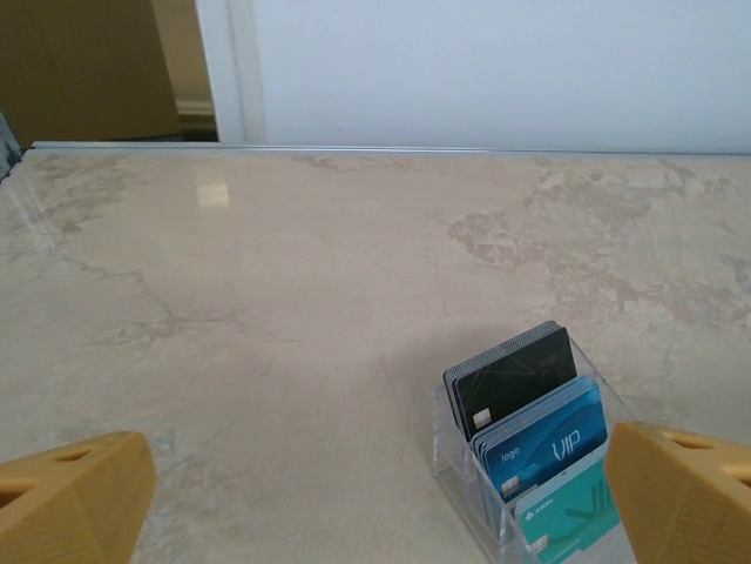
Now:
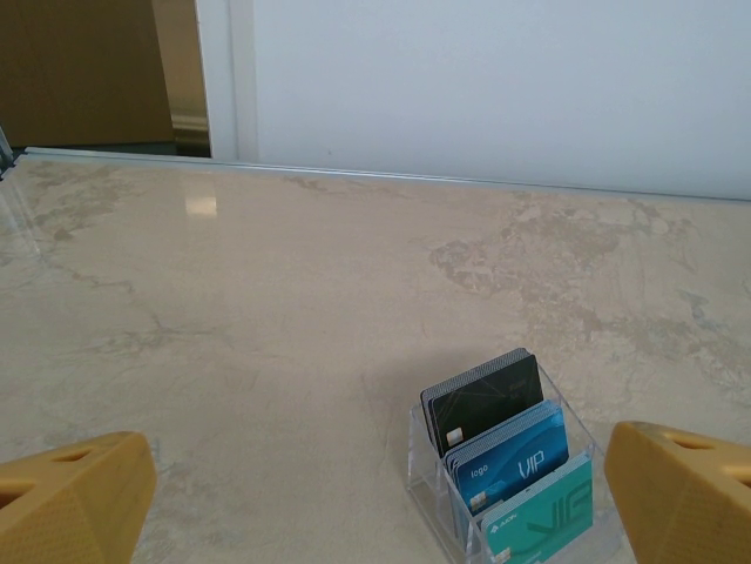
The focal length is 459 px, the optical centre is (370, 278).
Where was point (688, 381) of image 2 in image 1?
[734, 350]
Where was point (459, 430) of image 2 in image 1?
[486, 411]
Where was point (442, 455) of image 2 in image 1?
[470, 438]
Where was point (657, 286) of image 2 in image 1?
[695, 250]
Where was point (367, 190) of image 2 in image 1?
[380, 166]
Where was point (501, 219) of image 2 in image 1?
[523, 188]
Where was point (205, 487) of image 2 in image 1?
[222, 478]
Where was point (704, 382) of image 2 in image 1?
out of view
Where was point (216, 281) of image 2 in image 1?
[227, 266]
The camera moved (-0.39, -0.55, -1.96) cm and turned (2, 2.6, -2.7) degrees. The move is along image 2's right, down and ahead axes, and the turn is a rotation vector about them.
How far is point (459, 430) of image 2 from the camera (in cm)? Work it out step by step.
Same point in image 1: (486, 411)
Lens distortion: small
With the camera's turn undone = (486, 411) rotated by (-2, -2.6, 2.7) degrees = (458, 432)
Disparity in y = 432 - 430 = 2 px, too small to triangulate
Estimated depth ≈ 27.7 cm
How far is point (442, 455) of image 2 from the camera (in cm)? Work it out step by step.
Same point in image 1: (470, 438)
Lens distortion: small
With the camera's turn undone = (470, 438) rotated by (-2, -2.6, 2.7) degrees = (442, 459)
Disparity in y = 459 - 455 = 4 px, too small to triangulate
Estimated depth ≈ 27.0 cm
